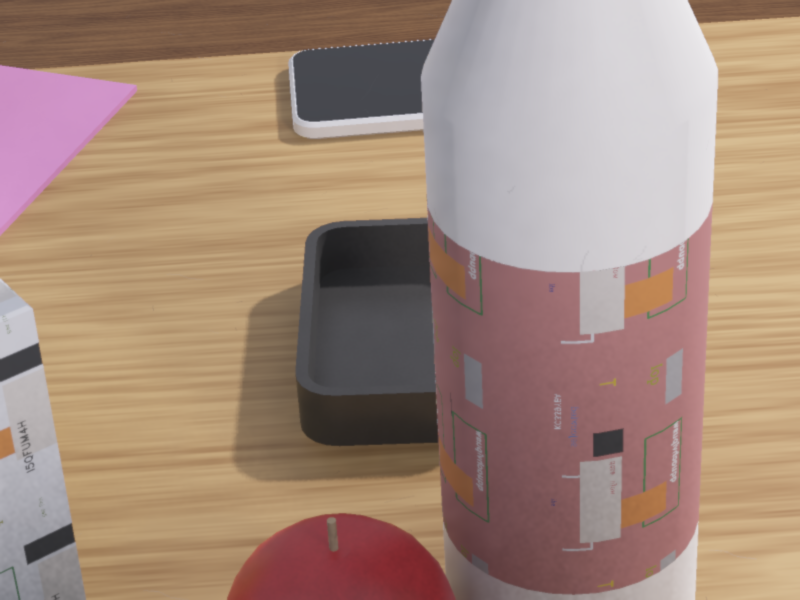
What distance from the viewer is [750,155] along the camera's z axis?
851 millimetres

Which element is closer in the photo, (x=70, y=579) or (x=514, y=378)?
(x=70, y=579)

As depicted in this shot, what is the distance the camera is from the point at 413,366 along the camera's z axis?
73.8 centimetres

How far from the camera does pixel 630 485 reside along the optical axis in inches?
22.24

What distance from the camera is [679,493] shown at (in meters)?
0.580

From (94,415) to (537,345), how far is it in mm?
242

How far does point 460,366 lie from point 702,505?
0.150m

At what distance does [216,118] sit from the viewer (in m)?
0.898

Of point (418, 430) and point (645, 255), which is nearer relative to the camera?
point (645, 255)

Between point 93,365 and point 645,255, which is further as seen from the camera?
point 93,365

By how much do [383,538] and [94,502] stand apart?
14.8 cm

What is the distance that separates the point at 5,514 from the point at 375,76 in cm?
47.6

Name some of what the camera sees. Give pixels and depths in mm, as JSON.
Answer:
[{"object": "tray", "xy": [367, 335], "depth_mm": 755}]

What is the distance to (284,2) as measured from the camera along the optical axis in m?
2.758

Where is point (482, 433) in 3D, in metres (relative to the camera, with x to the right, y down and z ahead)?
(0.022, 0.036, 0.563)

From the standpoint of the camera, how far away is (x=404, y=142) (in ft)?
2.865

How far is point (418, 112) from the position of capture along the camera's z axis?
34.53 inches

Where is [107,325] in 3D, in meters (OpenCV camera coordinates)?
(-0.109, 0.010, 0.774)
